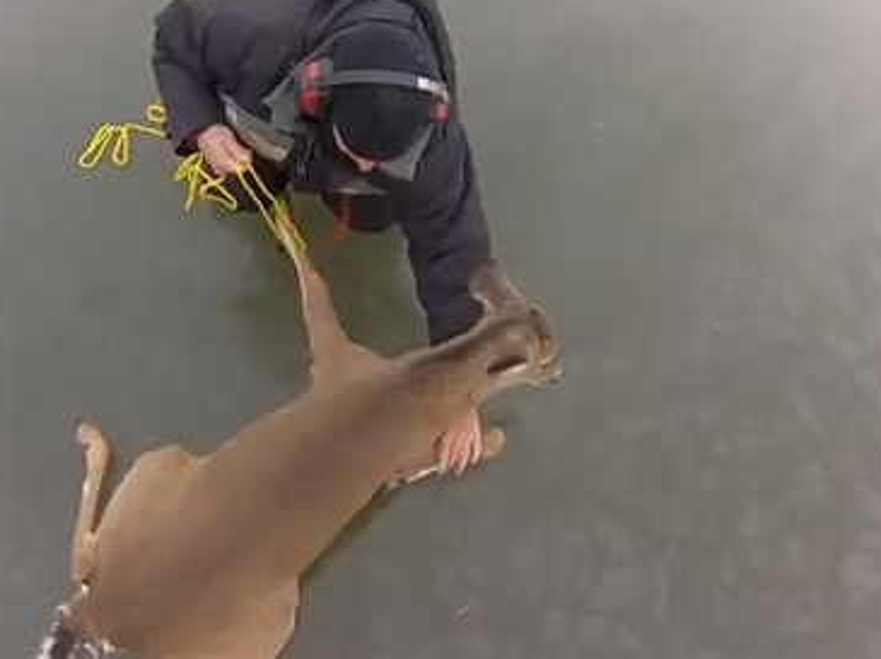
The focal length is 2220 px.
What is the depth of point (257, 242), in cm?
488.3
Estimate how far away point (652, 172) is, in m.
4.977
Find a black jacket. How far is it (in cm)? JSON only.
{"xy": [273, 44], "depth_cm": 422.1}
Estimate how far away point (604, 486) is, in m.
4.620
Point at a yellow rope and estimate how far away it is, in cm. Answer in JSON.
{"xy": [194, 172], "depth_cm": 487.2}
